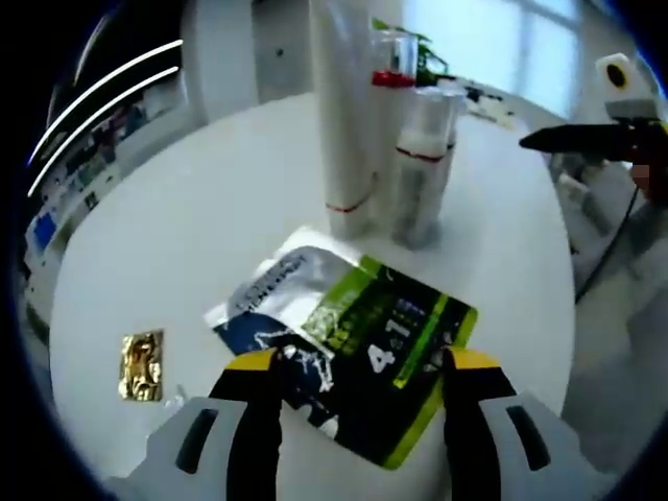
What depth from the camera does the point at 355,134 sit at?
12.3cm

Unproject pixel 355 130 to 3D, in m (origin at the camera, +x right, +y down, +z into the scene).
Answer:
(0.000, -0.078, 0.122)

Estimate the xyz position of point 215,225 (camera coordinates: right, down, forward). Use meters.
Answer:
(-0.153, -0.034, 0.207)

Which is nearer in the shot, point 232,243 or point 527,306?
point 527,306

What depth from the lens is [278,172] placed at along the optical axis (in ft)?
0.910

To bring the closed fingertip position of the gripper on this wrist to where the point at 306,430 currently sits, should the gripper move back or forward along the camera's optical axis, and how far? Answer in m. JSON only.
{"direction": "back", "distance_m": 0.033}

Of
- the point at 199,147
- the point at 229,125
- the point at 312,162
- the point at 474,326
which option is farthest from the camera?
the point at 229,125

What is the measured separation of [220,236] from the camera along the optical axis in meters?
0.195

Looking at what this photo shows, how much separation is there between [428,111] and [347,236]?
116 mm

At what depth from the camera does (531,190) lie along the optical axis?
26.5 centimetres

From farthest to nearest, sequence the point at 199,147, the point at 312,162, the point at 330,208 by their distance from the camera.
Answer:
the point at 199,147
the point at 312,162
the point at 330,208

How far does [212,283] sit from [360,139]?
0.160 meters

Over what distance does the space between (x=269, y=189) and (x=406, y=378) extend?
0.804 feet

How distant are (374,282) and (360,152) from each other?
8.9 centimetres

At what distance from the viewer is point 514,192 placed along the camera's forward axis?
254mm

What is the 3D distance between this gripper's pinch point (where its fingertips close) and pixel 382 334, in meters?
0.020

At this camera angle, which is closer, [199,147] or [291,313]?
[291,313]

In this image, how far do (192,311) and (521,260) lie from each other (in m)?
0.296

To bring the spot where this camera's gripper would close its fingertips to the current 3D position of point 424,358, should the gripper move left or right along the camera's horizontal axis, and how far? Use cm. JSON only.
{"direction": "right", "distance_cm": 4.4}

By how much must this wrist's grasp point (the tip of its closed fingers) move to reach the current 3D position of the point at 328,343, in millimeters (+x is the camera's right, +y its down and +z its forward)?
(-14, 2, 1)

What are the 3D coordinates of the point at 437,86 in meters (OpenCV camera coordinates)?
(0.316, -0.653, 0.617)

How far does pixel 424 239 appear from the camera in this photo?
0.176 metres

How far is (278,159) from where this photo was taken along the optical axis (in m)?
0.310

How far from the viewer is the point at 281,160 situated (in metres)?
0.306

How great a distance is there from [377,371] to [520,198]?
0.296m

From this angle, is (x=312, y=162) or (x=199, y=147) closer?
(x=312, y=162)

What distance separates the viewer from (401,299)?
0.145 m
